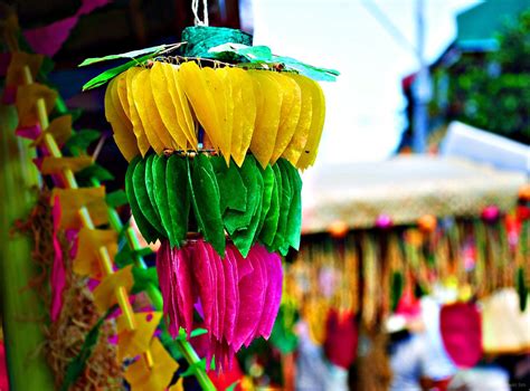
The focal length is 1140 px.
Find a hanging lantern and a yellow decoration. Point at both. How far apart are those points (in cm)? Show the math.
Hanging lantern: at (218, 174), depth ≈ 155.1 cm
Yellow decoration: at (219, 112), depth ≈ 152.7 cm
Gap in the image plane ≈ 8.4 cm
Depth gap = 155.1 − 152.7 = 2.4 cm
Distance = √(gap in the image plane² + depth gap²) = √(8.4² + 2.4²) = 8.7 cm
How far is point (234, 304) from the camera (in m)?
1.58
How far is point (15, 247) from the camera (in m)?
2.13
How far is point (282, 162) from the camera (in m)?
1.62
